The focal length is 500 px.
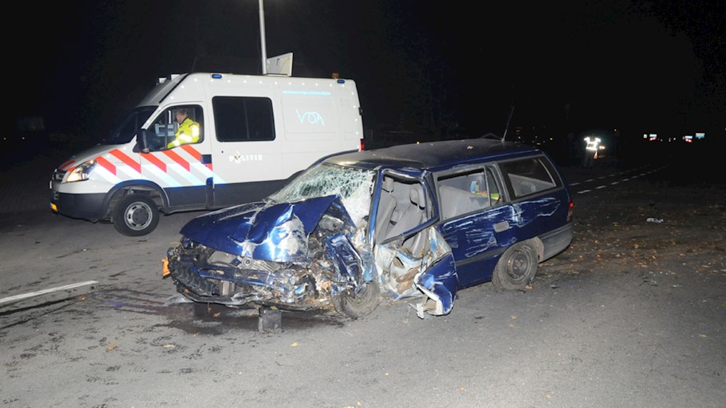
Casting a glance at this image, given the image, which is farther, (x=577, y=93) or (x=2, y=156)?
(x=577, y=93)

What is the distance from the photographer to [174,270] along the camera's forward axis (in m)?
4.85

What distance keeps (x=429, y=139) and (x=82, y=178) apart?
27623mm

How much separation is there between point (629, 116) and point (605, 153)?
98.8 ft

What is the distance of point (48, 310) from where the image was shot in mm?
5156

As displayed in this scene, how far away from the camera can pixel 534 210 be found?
569 cm

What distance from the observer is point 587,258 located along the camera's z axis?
23.0 ft

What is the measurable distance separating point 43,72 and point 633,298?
165ft

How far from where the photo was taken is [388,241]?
4738 mm

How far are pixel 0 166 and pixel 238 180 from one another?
19.4 m

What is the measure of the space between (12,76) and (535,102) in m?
44.0

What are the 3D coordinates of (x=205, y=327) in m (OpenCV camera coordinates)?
(-1.49, 1.17, 4.72)

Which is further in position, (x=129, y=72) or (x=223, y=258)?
(x=129, y=72)

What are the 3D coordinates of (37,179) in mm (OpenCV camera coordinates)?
(-11204, -825, 17156)

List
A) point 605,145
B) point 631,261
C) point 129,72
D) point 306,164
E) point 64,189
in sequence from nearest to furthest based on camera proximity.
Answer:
point 631,261 < point 64,189 < point 306,164 < point 605,145 < point 129,72

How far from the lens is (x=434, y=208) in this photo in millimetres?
4895

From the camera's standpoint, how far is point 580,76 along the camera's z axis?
1471 inches

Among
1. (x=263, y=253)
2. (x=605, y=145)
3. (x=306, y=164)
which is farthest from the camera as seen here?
(x=605, y=145)

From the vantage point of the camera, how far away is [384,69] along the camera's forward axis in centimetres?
4009

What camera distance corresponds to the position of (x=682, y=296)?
5.45 meters

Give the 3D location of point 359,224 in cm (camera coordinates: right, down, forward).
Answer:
(-4, 20, 487)

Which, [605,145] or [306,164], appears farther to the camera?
[605,145]

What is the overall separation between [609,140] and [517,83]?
374 inches
